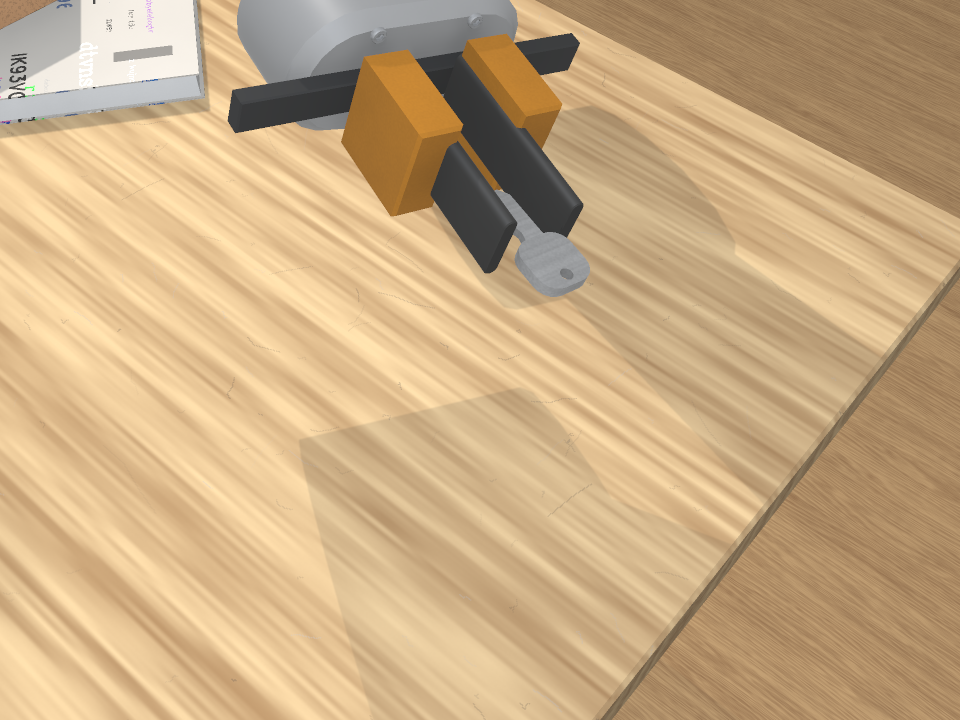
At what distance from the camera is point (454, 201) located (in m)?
0.31

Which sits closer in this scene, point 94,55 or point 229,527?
point 229,527

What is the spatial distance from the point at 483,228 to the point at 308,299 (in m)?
0.22

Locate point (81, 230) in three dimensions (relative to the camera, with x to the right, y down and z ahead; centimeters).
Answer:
(-19.2, -6.2, 53.0)

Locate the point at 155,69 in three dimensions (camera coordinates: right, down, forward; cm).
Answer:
(-17.0, -15.2, 57.6)

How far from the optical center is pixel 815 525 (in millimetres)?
1389

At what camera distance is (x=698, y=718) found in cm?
124.4

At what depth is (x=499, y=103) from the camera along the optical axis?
322 millimetres

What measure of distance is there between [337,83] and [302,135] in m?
0.26

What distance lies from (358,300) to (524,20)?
22.2 cm

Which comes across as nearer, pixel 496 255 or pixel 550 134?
pixel 496 255

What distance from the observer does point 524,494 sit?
0.45 meters

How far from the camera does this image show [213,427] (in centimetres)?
46.4

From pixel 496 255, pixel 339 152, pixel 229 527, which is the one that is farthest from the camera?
pixel 339 152

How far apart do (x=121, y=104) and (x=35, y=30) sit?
0.223 feet

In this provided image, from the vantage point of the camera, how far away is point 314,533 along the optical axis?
434 mm

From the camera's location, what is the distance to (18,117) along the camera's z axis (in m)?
0.57

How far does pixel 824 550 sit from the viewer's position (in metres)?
1.37

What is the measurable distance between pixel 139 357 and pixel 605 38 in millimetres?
314

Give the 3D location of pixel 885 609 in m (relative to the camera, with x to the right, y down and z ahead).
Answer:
(0.488, 0.300, 1.323)

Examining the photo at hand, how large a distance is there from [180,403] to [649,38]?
1.66m

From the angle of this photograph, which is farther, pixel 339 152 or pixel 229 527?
pixel 339 152

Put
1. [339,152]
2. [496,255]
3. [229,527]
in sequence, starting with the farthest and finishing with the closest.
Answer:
[339,152] → [229,527] → [496,255]
